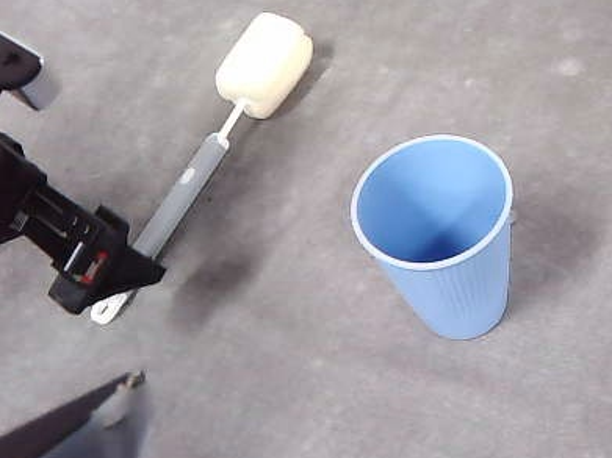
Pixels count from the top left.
What's the sideways correction so the jaws line up with the blue ribbed cup in cm? Positive means right.
+1.8
What's the approach distance from the fingertips to the blue ribbed cup in cm?
27.0
